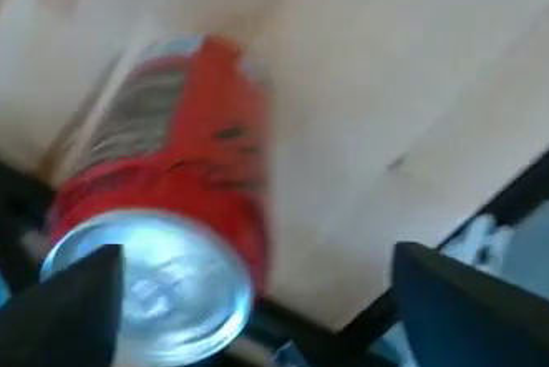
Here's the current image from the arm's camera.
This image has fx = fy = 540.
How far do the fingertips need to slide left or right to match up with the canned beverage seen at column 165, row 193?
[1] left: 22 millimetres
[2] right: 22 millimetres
1

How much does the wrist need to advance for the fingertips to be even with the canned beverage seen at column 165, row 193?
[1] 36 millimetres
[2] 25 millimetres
2

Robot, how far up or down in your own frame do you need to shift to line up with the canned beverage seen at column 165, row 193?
Up: 7 millimetres

